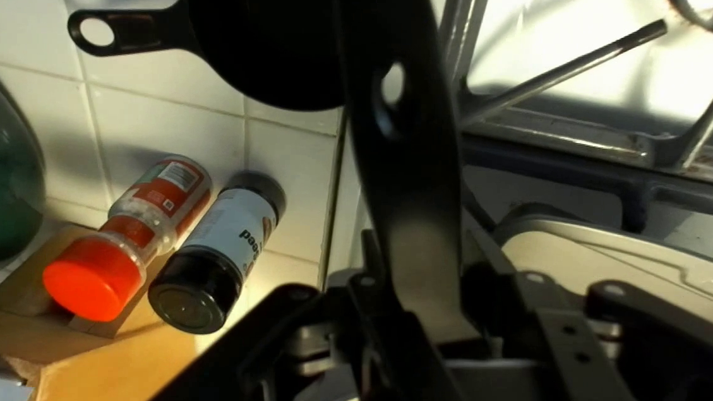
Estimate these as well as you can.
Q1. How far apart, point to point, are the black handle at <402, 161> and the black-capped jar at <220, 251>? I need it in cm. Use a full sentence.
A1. The distance from the black handle at <402, 161> to the black-capped jar at <220, 251> is 17.0cm.

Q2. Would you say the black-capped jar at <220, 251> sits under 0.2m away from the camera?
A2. No.

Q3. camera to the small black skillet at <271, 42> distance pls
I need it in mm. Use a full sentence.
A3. Along the camera's viewing axis, the small black skillet at <271, 42> is 252mm out.

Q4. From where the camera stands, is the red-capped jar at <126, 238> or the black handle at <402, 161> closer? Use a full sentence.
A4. Of the two, the red-capped jar at <126, 238> and the black handle at <402, 161>, the one nearest the camera is the black handle.

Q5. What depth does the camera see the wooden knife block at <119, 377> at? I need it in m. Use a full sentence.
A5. In camera coordinates, the wooden knife block at <119, 377> has a depth of 0.328m.

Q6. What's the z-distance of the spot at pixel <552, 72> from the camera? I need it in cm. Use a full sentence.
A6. Looking through the camera, the spot at pixel <552, 72> is about 24.8cm away.

